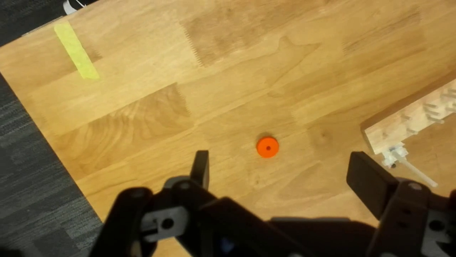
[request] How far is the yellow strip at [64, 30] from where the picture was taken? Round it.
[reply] 0.38 m.
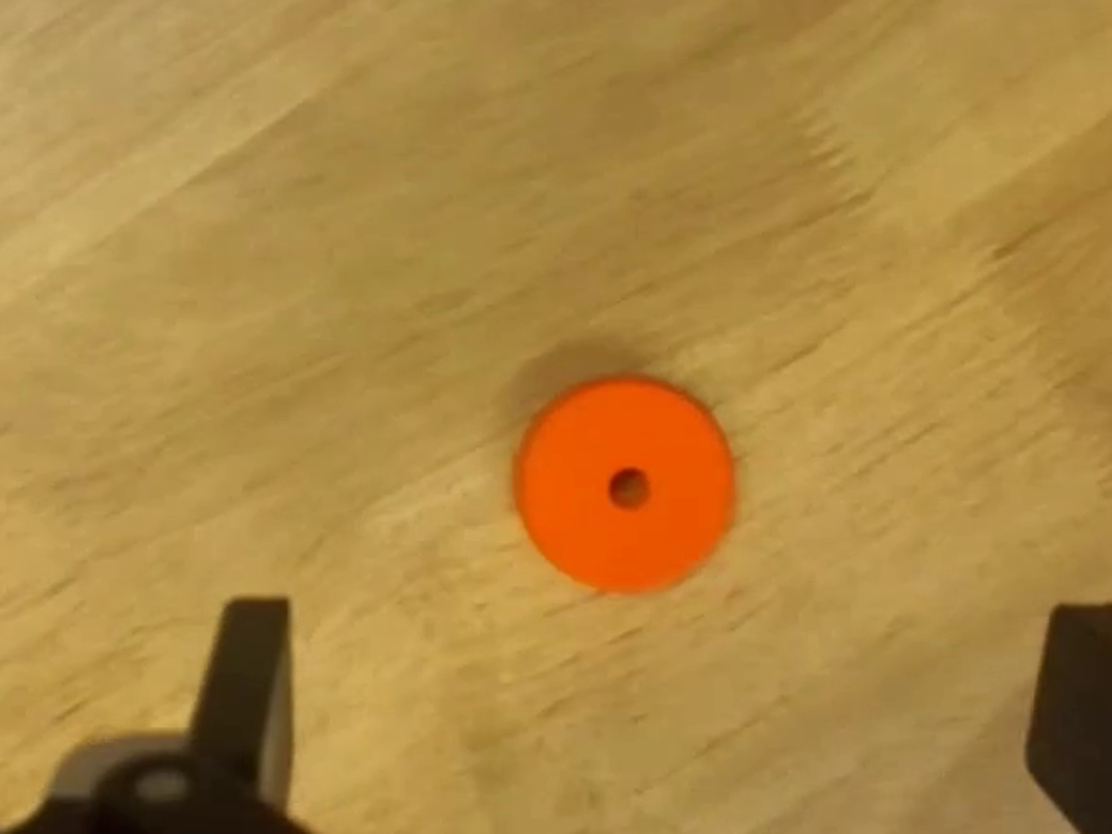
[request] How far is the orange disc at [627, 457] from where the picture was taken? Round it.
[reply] 0.24 m.
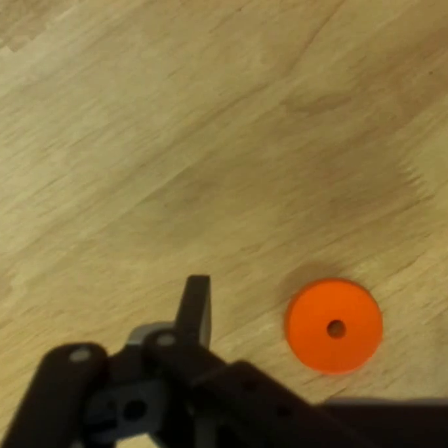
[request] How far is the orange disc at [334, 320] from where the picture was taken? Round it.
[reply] 0.19 m.
